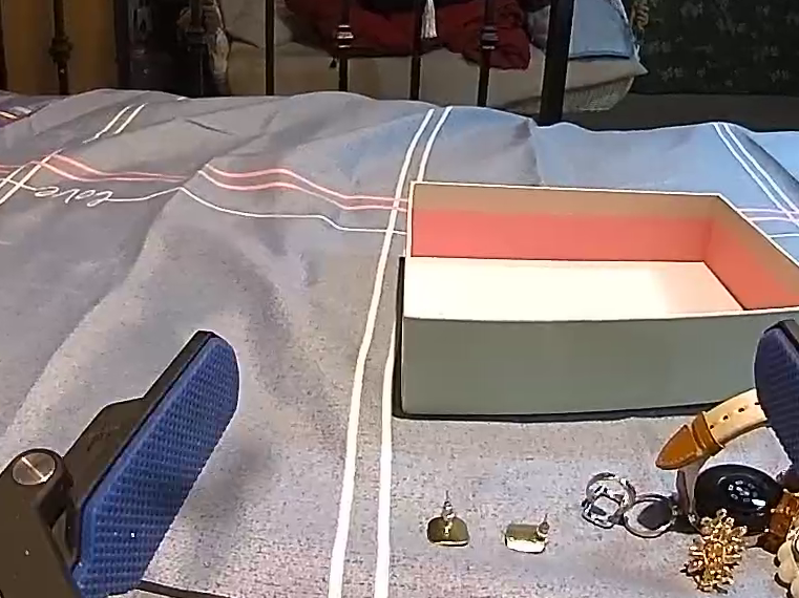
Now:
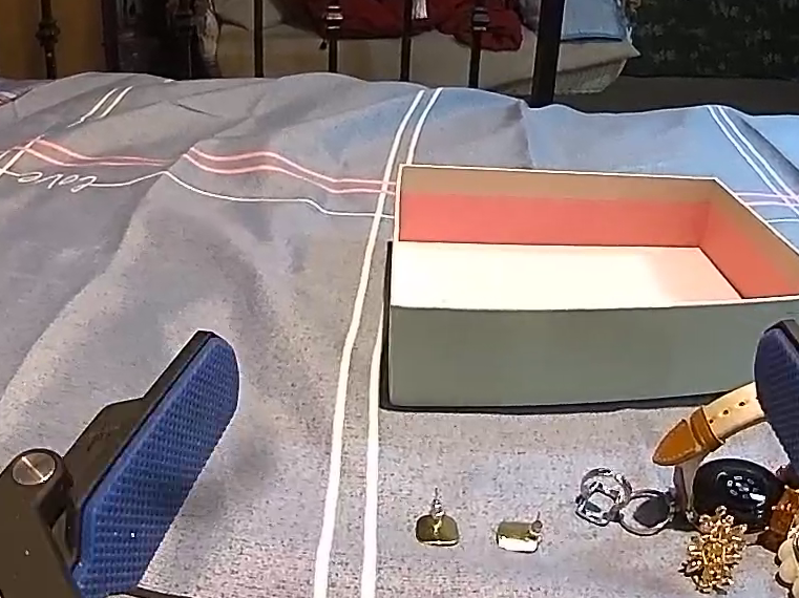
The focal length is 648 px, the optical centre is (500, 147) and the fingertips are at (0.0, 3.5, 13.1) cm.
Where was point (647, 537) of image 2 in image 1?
[650, 539]
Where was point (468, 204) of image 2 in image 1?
[479, 220]
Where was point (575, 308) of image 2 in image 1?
[582, 320]
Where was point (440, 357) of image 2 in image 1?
[451, 366]
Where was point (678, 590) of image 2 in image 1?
[680, 588]
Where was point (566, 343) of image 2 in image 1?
[573, 353]
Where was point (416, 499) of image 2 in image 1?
[428, 502]
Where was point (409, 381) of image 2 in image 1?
[421, 390]
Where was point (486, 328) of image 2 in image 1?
[495, 339]
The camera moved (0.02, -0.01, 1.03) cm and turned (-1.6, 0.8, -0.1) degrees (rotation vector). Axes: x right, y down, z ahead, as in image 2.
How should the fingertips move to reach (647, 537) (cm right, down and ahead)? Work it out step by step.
Match in image 1: (650, 539)
Lens distortion: too large to triangulate
Depth by eye ≈ 18.6 cm
Right of the camera ≈ 5.0 cm
Down from the camera ≈ 13.2 cm
From the fingertips = (right, down, depth) - fingertips = (5.0, 13.2, 18.6) - (0.0, 3.5, 13.1) = (5.0, 9.7, 5.5) cm
Would closing now pinch that exact spot? no
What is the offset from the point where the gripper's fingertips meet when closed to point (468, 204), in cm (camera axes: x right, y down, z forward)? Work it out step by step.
Match in image 1: (479, 220)
Lens distortion: small
With the camera's turn undone = (479, 220) rotated by (1.6, -0.8, 0.1) degrees = (470, 202)
Shift in x = 470 - 468 = 2 px, too small to triangulate
Depth by eye ≈ 37.4 cm
Right of the camera = (x - centre x) * depth / focal length = (468 - 500) * 37.4 / 648 = -1.8 cm
Down from the camera = (y - centre y) * depth / focal length = (204 - 147) * 37.4 / 648 = 3.3 cm
From the fingertips = (right, down, depth) - fingertips = (-1.8, 3.3, 37.4) - (0.0, 3.5, 13.1) = (-1.8, -0.2, 24.3) cm
Would closing now pinch that exact spot? no
